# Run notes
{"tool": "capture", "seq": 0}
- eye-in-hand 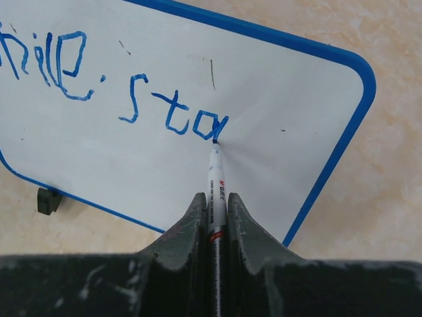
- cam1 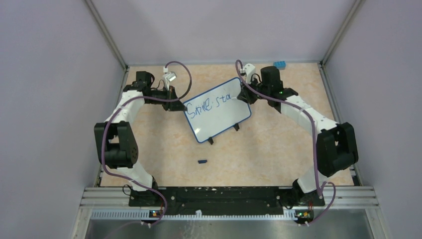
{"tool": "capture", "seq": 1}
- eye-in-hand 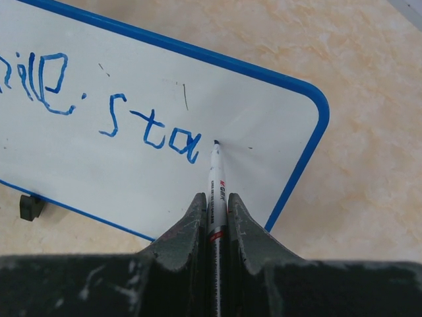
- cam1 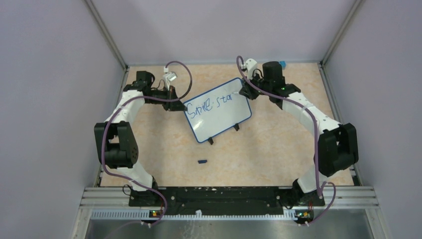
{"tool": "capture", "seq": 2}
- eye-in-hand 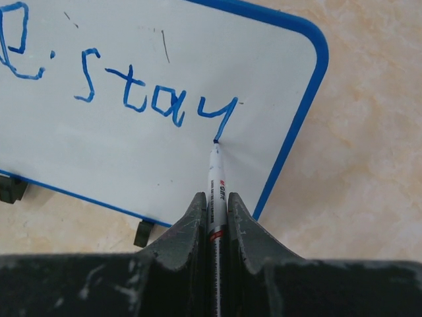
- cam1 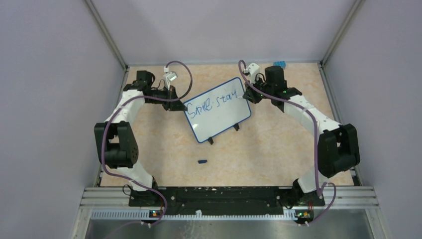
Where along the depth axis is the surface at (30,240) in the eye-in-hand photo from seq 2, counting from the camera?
31.5 centimeters
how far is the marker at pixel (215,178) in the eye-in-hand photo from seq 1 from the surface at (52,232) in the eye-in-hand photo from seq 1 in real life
27.3 centimeters
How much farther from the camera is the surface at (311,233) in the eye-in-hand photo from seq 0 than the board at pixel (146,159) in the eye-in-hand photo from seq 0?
6.3 centimeters
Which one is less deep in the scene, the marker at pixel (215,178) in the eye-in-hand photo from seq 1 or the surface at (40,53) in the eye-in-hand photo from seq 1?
the marker at pixel (215,178) in the eye-in-hand photo from seq 1
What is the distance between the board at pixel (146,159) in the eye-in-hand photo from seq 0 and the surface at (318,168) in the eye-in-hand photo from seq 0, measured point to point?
13.5 centimeters
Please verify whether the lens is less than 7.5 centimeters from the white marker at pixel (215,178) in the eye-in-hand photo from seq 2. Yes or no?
no
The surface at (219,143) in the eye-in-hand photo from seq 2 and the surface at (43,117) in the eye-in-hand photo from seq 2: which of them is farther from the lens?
the surface at (43,117) in the eye-in-hand photo from seq 2
